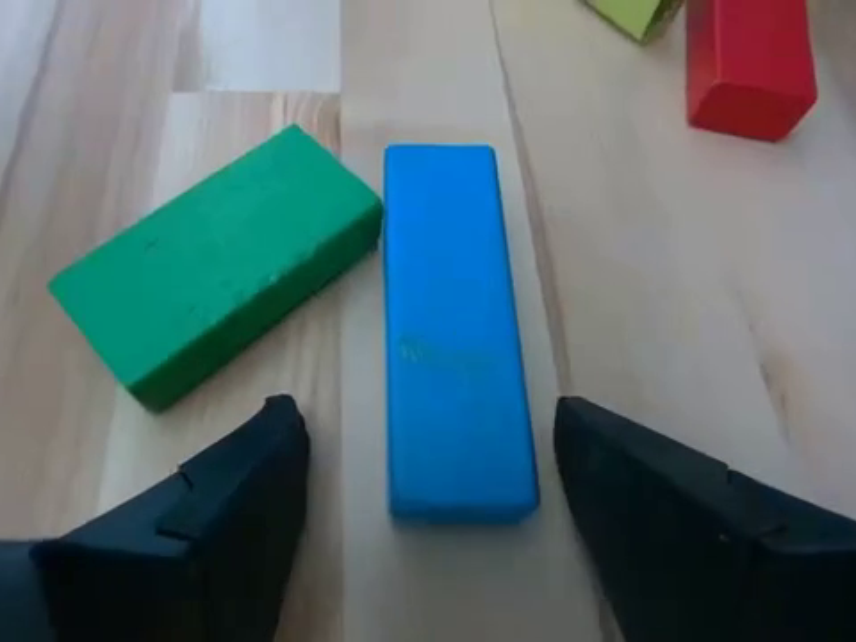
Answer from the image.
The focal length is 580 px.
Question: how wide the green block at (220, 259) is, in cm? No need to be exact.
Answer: 3cm

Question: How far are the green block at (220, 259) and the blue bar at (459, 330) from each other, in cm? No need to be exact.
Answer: 4cm

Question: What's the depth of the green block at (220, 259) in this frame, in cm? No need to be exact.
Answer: 10cm

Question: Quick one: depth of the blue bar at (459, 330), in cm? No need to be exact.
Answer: 10cm

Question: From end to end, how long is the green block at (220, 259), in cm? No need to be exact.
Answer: 6cm

